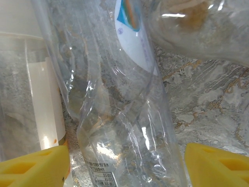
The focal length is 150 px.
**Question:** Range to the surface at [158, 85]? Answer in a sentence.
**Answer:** The camera is 4.4 inches from the surface at [158, 85].

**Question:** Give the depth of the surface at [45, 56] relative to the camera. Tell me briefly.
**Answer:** Around 4.8 inches.

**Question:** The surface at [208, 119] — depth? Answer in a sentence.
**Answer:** It's roughly 4.4 inches from the lens.

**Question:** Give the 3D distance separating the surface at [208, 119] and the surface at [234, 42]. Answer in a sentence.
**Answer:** The distance is about 2.2 inches.

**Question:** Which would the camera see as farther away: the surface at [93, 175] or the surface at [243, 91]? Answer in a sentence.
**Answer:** The surface at [93, 175] sits farther back.

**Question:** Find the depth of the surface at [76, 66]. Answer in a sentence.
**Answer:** Its depth is about 4.7 inches.

